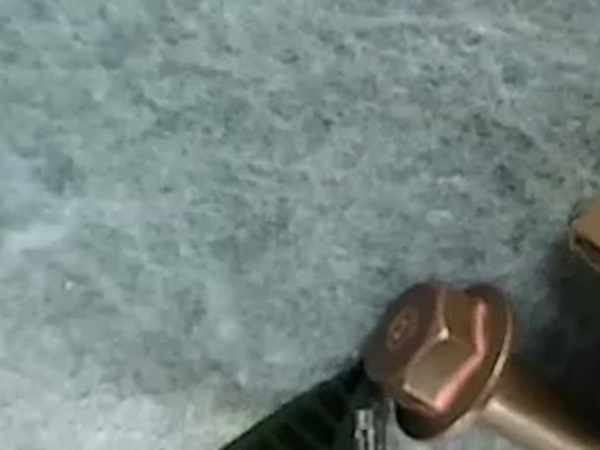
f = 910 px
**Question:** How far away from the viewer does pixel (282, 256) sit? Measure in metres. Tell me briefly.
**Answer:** The camera is separated from pixel (282, 256) by 0.113m.

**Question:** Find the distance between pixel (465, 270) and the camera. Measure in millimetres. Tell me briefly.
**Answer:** The distance from the camera to pixel (465, 270) is 116mm.

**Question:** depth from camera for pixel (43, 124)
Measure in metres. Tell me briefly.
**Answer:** Measured from the camera, pixel (43, 124) is 0.107m away.

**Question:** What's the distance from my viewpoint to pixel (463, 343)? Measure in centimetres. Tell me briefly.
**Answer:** The depth of pixel (463, 343) is 10.6cm.

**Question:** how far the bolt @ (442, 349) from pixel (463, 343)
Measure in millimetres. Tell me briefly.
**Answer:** Going straight from the bolt @ (442, 349) to pixel (463, 343) covers 3mm.

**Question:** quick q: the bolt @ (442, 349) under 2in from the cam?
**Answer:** No.

